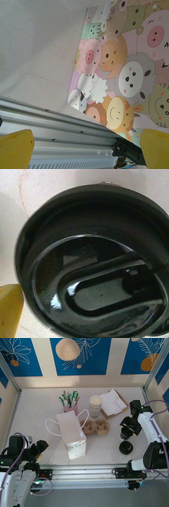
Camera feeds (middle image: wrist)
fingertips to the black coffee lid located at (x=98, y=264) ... 20 millimeters
